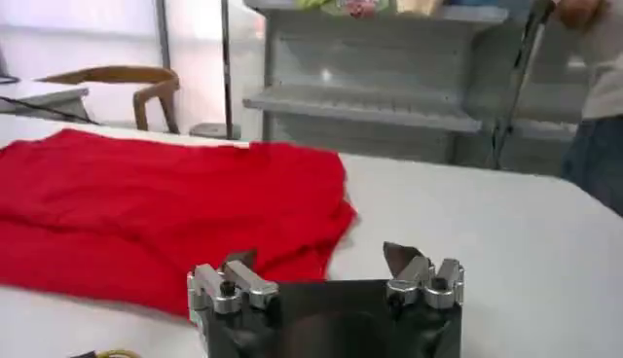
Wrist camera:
| lens-to-spot at pixel (317, 28) distance | 56.7 inches |
| distance from the spot at pixel (192, 243) to the spot at pixel (507, 20) | 48.0 inches |
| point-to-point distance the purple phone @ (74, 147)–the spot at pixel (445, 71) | no purple phone in this image |
